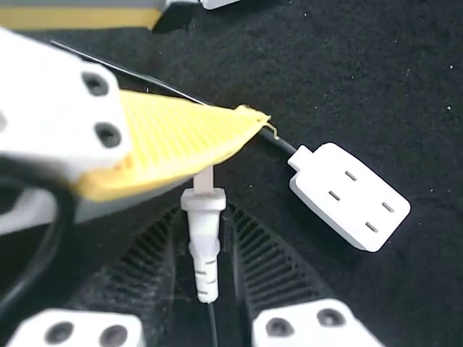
Q1. If crop_x is updated from the plug's center x to the socket's center x, does the crop move toward the right or left?
A1. right

Q2. Seen by the camera, which item is not farther left, the socket or the plug?
A2. the socket

